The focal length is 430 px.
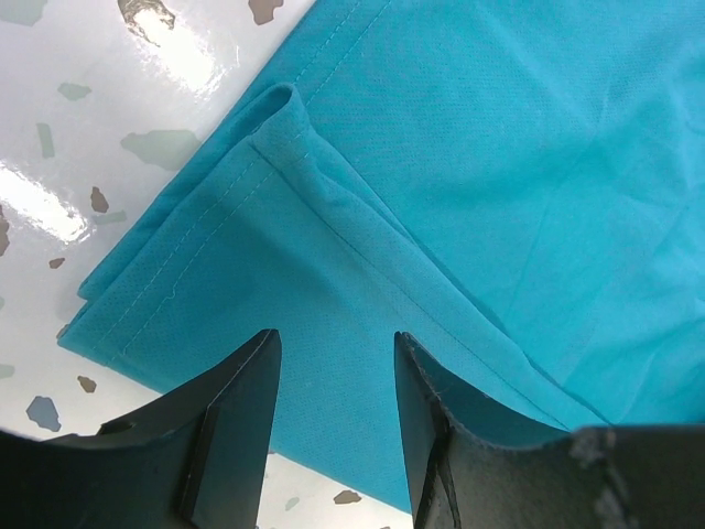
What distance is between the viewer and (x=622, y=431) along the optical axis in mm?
34

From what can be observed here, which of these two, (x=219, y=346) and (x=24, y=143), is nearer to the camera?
(x=24, y=143)

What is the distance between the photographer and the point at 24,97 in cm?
13.0

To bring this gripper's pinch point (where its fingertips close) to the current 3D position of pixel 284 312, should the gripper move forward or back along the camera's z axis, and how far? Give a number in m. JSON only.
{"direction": "forward", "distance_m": 0.027}

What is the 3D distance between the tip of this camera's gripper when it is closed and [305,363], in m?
0.044

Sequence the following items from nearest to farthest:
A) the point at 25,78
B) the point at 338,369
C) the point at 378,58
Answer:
the point at 25,78 < the point at 378,58 < the point at 338,369

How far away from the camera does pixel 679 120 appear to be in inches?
8.68

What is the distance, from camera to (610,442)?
33 millimetres

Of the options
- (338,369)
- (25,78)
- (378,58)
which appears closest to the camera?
(25,78)

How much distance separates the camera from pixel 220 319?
167 millimetres

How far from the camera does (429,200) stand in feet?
0.605

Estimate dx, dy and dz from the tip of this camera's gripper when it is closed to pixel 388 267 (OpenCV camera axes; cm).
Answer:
(2.0, -2.5, 3.1)

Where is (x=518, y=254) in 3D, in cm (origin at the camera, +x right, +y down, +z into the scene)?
(7.8, -0.7, 21.0)

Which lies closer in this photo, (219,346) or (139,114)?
(139,114)

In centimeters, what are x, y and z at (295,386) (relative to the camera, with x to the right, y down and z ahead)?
(-2.8, 5.1, 18.7)

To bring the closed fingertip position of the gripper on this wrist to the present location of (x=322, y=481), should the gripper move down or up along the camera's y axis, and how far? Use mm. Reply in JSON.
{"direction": "down", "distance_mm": 80}

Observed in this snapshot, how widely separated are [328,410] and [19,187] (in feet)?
0.473

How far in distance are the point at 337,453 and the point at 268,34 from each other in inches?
7.08

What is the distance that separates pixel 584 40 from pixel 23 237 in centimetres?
23.5

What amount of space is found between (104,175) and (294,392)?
4.41 inches

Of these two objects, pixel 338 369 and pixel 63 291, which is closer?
pixel 63 291

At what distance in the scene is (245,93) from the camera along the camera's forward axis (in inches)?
5.89

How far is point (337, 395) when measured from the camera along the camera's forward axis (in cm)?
19.6

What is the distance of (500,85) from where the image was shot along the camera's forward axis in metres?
0.181

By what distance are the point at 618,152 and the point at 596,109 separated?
0.027m

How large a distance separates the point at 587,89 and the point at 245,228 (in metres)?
0.167

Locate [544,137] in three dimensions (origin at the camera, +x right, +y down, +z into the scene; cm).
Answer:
(8.5, -6.0, 19.5)
